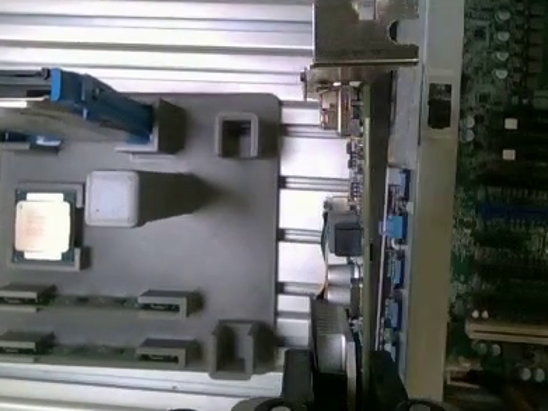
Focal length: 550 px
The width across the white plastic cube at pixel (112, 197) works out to 1.1 inches.
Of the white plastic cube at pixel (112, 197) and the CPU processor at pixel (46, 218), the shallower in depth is the white plastic cube.
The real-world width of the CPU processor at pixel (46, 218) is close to 1.8 inches.
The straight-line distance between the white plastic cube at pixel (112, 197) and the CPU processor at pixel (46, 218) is 6.3 inches.
